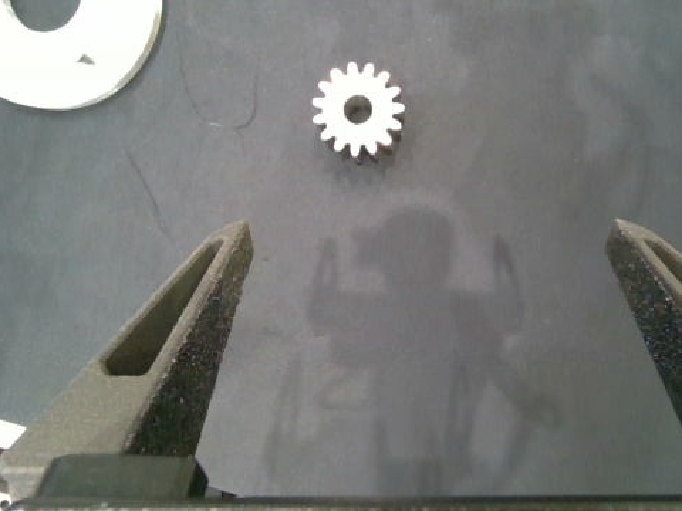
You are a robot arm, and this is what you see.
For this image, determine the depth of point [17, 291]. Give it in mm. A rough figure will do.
321
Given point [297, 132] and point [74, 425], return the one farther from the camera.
point [297, 132]
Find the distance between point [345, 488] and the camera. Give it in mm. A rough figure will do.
301
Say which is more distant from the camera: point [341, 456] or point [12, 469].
point [341, 456]
